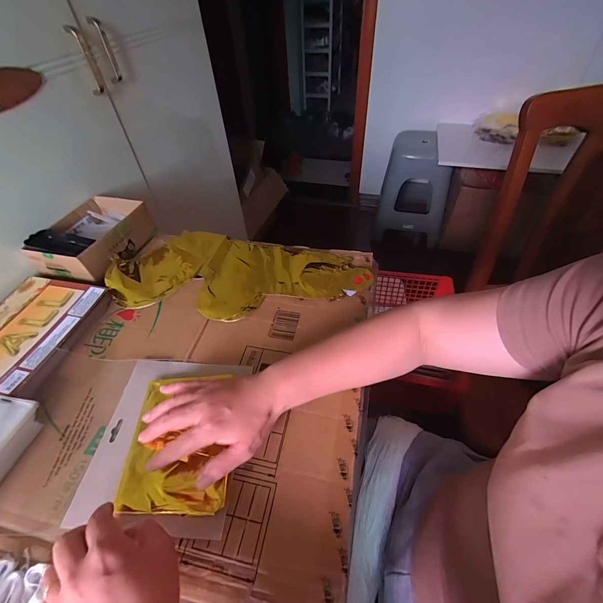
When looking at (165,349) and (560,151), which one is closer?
(165,349)

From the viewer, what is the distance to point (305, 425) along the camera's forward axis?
378mm

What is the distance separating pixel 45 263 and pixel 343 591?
0.642 m

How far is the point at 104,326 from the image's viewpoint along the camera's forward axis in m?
0.499

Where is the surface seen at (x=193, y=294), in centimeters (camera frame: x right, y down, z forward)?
(-18.7, -1.2, 53.3)

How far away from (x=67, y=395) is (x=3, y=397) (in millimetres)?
68

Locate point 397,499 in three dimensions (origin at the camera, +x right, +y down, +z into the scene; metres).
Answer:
(0.149, 0.309, 0.480)

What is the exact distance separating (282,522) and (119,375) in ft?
0.941

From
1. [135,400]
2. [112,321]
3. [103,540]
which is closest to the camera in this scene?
[103,540]

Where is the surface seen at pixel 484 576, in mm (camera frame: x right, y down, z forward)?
(177, 265, 296)

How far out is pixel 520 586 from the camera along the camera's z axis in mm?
203

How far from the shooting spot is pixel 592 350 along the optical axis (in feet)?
0.712

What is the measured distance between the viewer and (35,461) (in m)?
0.359

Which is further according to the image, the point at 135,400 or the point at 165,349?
the point at 165,349

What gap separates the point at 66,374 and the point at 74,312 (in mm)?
110

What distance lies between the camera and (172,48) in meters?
0.931

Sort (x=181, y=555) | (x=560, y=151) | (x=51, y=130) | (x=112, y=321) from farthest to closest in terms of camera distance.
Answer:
(x=560, y=151) → (x=51, y=130) → (x=112, y=321) → (x=181, y=555)

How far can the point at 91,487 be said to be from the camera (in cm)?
33.8

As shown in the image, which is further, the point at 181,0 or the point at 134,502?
the point at 181,0

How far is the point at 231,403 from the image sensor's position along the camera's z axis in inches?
13.00

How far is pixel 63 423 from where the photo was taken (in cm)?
38.5

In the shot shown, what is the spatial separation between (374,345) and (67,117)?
74.6 cm

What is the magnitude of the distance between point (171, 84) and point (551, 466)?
1323 millimetres
